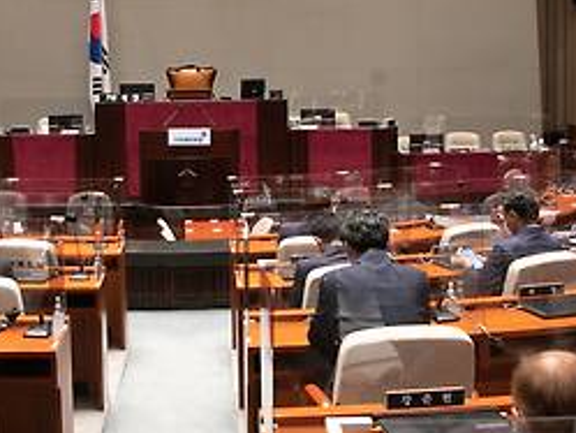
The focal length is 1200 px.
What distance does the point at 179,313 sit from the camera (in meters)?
8.47

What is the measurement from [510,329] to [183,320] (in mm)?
3825

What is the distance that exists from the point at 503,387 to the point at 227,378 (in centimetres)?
229

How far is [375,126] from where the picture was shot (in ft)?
38.0

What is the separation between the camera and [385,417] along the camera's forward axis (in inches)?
130

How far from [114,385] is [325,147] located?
5.06 metres

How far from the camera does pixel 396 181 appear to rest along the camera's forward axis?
1110 centimetres

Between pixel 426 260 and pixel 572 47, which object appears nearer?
pixel 426 260

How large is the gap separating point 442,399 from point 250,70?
10705 millimetres

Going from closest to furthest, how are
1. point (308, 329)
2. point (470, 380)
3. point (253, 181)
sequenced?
point (470, 380) < point (308, 329) < point (253, 181)

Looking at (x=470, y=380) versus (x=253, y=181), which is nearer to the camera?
(x=470, y=380)

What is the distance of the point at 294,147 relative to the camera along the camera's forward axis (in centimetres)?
1114

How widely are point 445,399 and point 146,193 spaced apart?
7108 mm

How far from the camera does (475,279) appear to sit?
5748 millimetres

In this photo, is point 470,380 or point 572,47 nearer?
point 470,380

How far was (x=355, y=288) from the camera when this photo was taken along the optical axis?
14.4 ft

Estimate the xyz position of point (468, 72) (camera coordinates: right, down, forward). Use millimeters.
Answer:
(2101, -1683, 14108)

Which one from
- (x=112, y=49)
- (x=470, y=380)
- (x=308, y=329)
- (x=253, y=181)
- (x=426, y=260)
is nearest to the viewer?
(x=470, y=380)

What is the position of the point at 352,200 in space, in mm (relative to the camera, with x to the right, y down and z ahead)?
(474, -125, 8953)

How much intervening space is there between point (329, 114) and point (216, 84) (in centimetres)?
243

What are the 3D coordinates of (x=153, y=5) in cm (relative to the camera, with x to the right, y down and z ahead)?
(-156, -245, 1377)

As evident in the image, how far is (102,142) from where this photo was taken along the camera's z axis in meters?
10.9

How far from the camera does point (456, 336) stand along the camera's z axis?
3.70 meters
